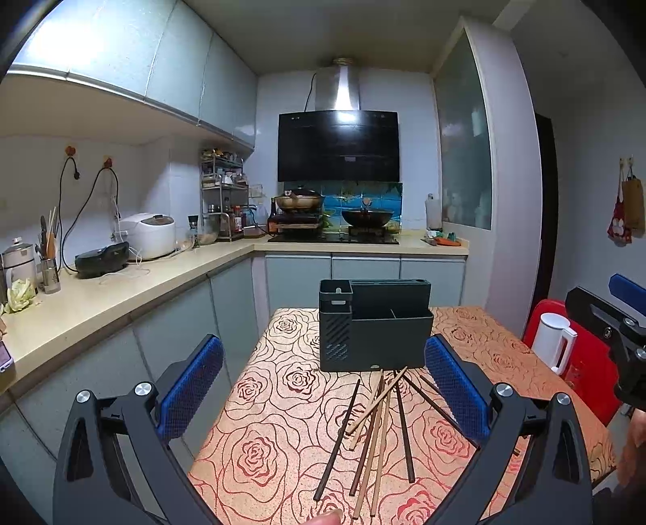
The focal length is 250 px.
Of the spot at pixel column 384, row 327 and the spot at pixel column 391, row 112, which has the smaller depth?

The spot at pixel column 384, row 327 is closer.

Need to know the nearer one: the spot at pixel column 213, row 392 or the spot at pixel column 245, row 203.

The nearer one is the spot at pixel column 213, row 392.

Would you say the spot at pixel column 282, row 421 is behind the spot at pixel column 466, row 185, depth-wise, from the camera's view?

no

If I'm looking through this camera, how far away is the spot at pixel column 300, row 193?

Around 1449 millimetres.

